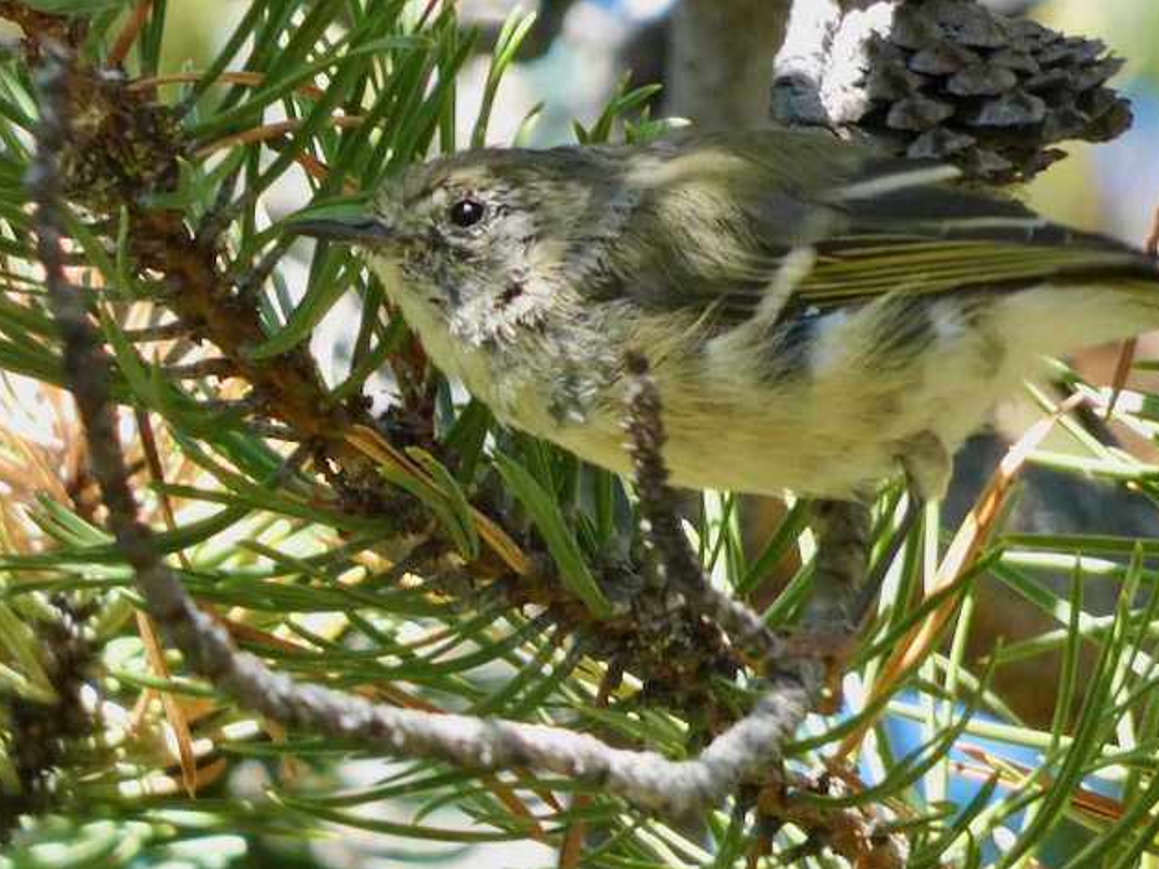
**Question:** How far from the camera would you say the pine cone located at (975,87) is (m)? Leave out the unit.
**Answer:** 0.338

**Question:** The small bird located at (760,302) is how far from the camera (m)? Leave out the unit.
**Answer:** 0.354

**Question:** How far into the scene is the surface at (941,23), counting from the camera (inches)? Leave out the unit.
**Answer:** 13.4

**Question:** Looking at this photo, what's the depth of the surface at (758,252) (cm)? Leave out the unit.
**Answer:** 35.8

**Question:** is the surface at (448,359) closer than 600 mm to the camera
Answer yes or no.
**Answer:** yes

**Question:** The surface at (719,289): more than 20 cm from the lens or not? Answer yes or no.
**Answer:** yes

